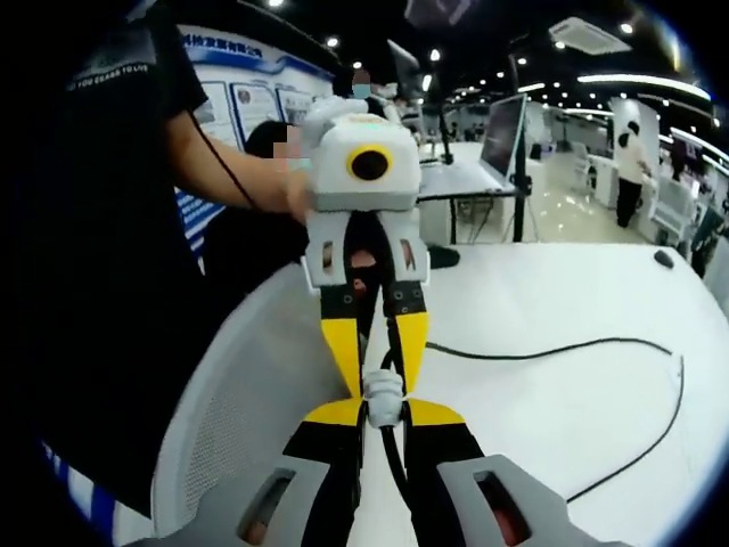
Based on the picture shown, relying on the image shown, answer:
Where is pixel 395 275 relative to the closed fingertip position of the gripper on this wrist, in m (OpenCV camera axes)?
(0.010, -0.067, 0.035)

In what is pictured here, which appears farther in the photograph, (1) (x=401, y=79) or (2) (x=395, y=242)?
(1) (x=401, y=79)

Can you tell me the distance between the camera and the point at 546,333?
1.069ft

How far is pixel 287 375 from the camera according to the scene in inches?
11.32

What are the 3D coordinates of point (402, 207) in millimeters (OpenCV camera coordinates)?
(19, -51, 158)

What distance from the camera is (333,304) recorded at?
0.148m

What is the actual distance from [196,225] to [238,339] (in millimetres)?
1401

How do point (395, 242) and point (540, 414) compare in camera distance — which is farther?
point (540, 414)

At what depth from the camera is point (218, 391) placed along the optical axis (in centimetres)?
20.7

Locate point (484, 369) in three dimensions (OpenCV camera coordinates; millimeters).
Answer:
(157, 124, 306)

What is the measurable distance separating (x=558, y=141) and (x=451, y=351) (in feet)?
19.913

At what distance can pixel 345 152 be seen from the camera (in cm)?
11.3

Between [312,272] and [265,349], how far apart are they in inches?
7.28

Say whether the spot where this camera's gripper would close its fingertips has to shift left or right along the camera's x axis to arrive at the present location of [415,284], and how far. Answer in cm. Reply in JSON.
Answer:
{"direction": "right", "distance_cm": 2.3}

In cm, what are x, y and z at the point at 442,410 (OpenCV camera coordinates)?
(2.9, 5.5, 9.1)

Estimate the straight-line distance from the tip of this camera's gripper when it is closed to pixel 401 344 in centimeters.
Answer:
3.6

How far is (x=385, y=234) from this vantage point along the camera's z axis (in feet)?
0.538

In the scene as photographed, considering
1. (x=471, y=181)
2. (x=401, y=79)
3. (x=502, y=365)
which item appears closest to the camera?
(x=502, y=365)

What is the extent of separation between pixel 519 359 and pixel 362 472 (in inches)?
10.59

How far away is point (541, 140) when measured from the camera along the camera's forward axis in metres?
3.676

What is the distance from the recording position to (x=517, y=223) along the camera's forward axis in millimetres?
657

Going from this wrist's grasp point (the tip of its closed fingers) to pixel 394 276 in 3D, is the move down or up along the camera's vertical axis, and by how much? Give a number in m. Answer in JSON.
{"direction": "up", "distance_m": 0.067}

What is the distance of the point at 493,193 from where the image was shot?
0.487 m

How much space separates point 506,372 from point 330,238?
0.302m

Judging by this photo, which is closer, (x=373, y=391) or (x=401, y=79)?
(x=373, y=391)

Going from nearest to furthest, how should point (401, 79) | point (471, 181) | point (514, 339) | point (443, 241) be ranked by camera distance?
point (514, 339) < point (471, 181) < point (401, 79) < point (443, 241)

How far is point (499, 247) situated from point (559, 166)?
205.71 inches
